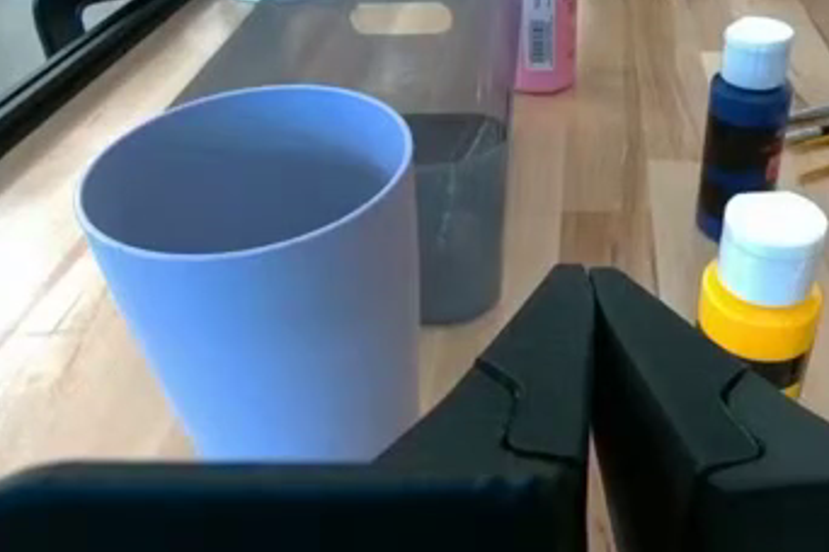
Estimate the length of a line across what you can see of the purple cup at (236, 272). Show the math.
True size ~ 6.9 cm
Edges: (103, 272), (418, 272)
Size in the image = 418 - 103 = 315 px
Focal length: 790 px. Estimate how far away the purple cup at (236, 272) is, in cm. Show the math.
Distance from the camera = focal length * true size / size in the image = 790 * 6.9 / 315 = 17.3 cm
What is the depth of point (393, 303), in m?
0.19
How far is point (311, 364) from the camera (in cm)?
17.7
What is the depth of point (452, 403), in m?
0.07
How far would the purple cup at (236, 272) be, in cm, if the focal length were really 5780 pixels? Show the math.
Distance from the camera = focal length * true size / size in the image = 5780 * 6.9 / 315 = 126.6 cm
